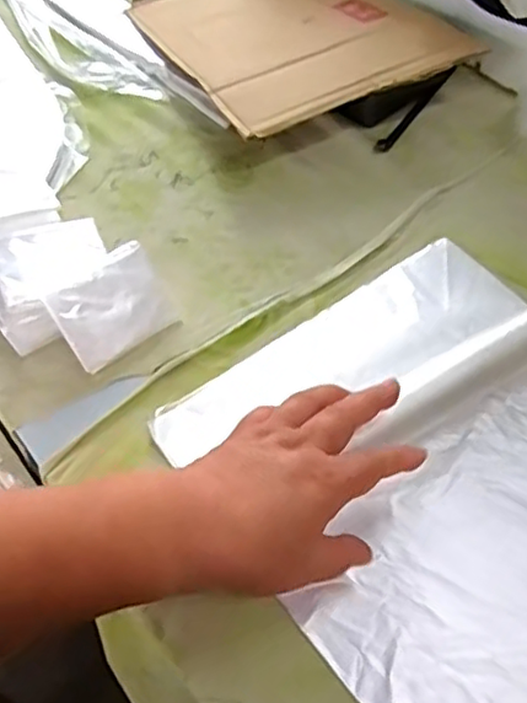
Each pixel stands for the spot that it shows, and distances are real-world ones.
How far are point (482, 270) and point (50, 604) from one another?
0.43 metres

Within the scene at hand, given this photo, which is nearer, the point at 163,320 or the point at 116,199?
the point at 163,320

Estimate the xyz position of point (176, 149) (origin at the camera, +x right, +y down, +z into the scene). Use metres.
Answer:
(-0.083, -0.191, 0.673)

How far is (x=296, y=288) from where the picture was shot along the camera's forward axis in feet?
1.87

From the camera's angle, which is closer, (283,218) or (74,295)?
(74,295)

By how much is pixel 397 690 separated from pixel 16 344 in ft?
1.22

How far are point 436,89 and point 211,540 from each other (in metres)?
0.57

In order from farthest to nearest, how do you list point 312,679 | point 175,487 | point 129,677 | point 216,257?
point 216,257, point 129,677, point 312,679, point 175,487

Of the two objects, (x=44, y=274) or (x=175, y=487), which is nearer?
(x=175, y=487)

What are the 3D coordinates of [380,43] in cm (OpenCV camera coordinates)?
(11.0, -29.0, 67.6)

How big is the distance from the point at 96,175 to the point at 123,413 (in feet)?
0.85

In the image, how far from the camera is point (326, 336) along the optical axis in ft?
1.78

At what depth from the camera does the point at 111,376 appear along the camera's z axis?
52.2 centimetres

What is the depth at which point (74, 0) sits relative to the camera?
824 mm

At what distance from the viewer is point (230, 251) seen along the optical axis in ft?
1.96

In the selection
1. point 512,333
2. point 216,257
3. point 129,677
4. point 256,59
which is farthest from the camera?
point 256,59

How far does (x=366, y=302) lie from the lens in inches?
21.97

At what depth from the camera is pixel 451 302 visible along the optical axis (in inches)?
21.96

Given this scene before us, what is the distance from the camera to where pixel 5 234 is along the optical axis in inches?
21.34

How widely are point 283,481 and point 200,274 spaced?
261 mm

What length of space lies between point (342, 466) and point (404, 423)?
0.332 ft

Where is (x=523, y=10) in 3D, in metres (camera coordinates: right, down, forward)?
(0.239, -0.312, 0.657)

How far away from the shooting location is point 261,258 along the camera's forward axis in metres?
0.59
